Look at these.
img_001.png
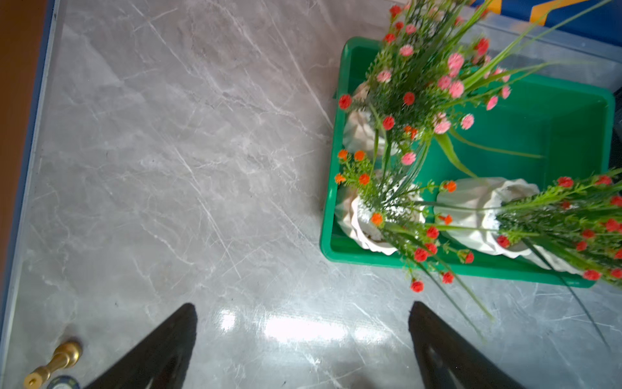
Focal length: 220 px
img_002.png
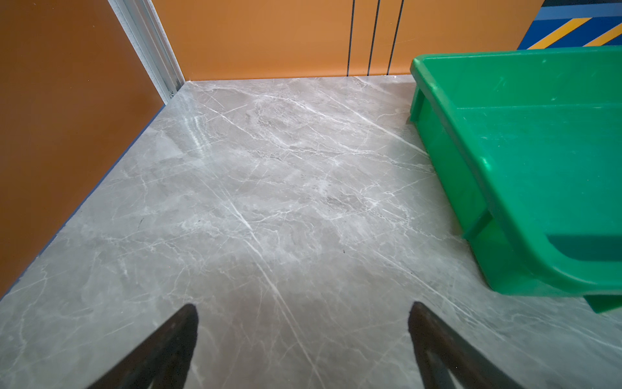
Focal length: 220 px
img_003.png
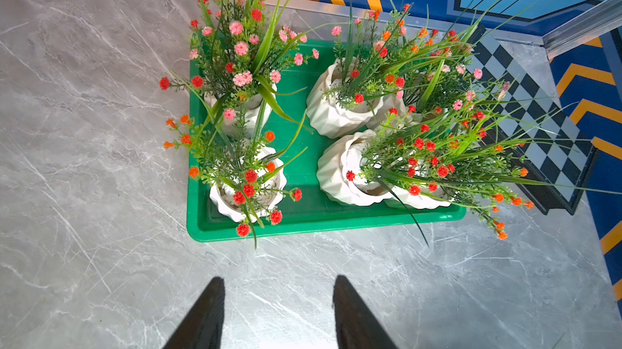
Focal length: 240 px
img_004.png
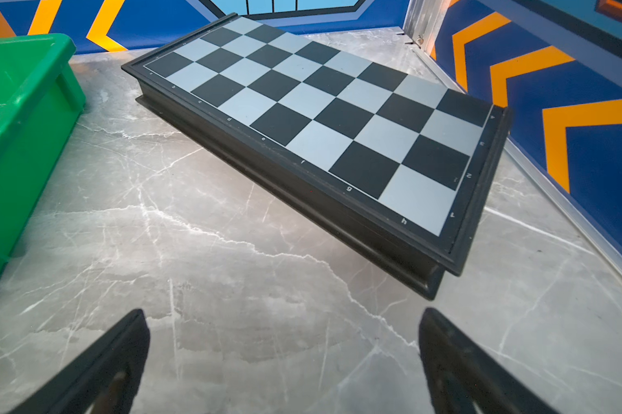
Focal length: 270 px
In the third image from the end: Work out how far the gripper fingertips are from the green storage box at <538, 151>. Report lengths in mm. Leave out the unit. 293
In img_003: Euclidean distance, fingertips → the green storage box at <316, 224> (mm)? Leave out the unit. 196
